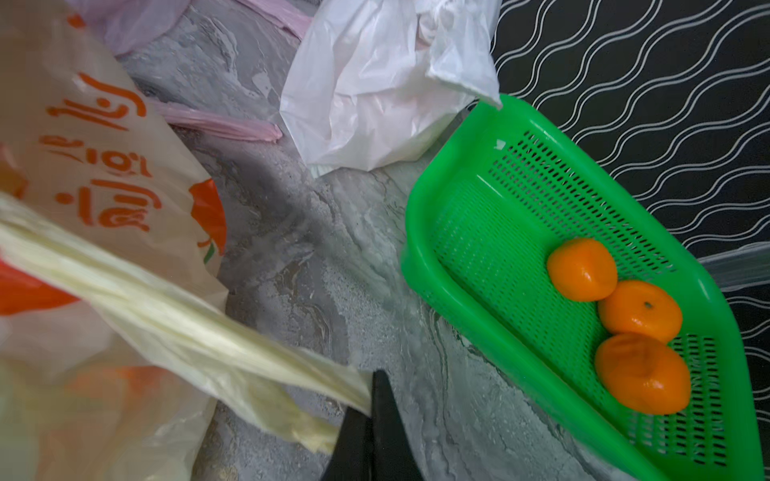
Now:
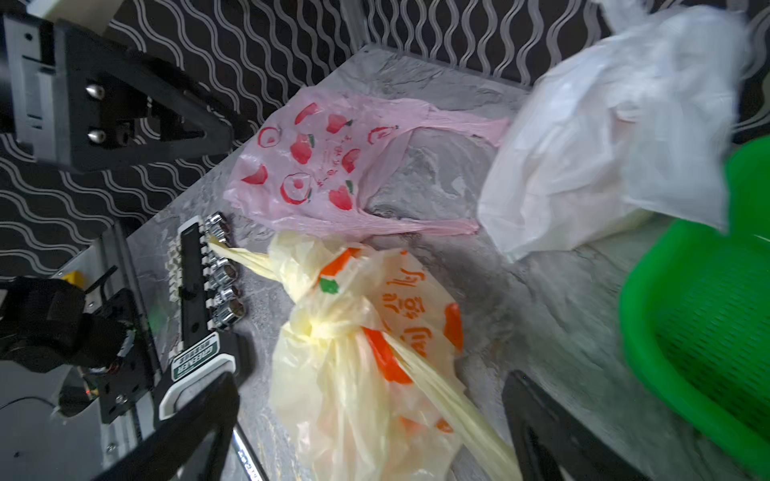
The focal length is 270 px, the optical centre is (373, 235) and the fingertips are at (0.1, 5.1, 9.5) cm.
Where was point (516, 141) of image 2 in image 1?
[328, 10]
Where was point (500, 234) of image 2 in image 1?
[305, 143]
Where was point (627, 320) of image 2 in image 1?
[410, 224]
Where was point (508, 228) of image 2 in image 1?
[315, 139]
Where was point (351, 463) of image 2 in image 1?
out of view
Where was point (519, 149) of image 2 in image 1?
[332, 22]
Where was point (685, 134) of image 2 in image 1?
[473, 34]
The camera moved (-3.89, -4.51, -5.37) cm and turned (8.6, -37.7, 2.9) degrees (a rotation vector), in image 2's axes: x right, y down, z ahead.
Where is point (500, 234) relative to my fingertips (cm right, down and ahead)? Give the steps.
Match in image 1: (305, 143)
Lens distortion: small, but non-square pixels can throw off triangulation
Estimated depth ≈ 31.1 cm
Right of the camera = (x - centre x) · depth / focal length = (500 - 373) · 31.1 / 270 = 14.6 cm
Down from the camera = (y - centre y) · depth / focal length = (234 - 235) · 31.1 / 270 = -0.1 cm
Offset = (right, down, depth) - fingertips = (14.6, -0.1, 31.1) - (0.1, 5.1, 9.5) = (14.5, -5.2, 21.6) cm
Is that point where the fingertips would close? no
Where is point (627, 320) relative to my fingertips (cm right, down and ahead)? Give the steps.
Match in image 1: (410, 224)
Lens distortion: small, but non-square pixels can throw off triangulation
Estimated depth ≈ 20.2 cm
Right of the camera ≈ 19.1 cm
Down from the camera ≈ 6.0 cm
Offset = (right, down, depth) - fingertips = (19.1, 6.0, 20.2) - (0.1, 5.1, 9.5) = (19.0, 0.9, 10.7) cm
Is that point where the fingertips would close? no
